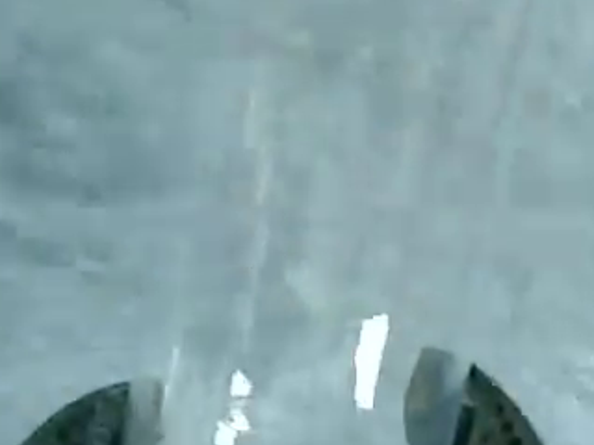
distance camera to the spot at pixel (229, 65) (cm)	19.0
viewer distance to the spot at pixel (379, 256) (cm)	17.1
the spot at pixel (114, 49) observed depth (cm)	18.5
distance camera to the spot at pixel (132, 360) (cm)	18.8
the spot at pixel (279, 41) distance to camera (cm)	18.9
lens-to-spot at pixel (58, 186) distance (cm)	18.3
